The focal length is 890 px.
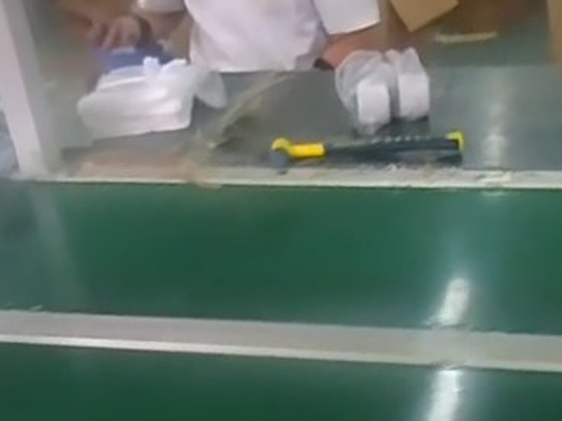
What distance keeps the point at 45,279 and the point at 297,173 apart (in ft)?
1.309

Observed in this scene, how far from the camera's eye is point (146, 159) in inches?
46.14

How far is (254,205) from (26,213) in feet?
1.376

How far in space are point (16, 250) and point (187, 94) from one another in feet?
1.058

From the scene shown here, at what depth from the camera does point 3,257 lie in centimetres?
121.4

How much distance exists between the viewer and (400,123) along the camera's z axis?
1.241 metres

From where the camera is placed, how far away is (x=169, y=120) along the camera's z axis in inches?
48.75

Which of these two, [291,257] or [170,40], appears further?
[170,40]

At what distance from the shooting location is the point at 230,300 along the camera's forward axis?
5.129ft

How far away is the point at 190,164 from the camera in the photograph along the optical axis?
45.04 inches

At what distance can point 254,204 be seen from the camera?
4.973ft

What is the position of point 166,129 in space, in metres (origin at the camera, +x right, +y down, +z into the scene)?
(-0.156, -0.111, 1.244)

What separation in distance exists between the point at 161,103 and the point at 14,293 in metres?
0.321

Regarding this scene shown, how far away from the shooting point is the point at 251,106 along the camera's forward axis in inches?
53.49

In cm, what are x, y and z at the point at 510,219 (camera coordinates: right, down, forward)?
(39.2, 1.5, 149.2)

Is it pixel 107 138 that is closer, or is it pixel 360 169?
pixel 360 169

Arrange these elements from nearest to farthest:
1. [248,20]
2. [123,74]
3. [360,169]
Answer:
[360,169] → [123,74] → [248,20]

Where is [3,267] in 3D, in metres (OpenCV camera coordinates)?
(-0.364, 0.075, 1.218)

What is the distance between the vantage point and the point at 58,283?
126.2cm

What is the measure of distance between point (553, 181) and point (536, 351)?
0.935ft

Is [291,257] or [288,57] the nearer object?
[291,257]

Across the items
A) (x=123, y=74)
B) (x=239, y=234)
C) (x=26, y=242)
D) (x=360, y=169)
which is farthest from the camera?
(x=239, y=234)

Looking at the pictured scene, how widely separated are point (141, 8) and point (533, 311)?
3.235ft
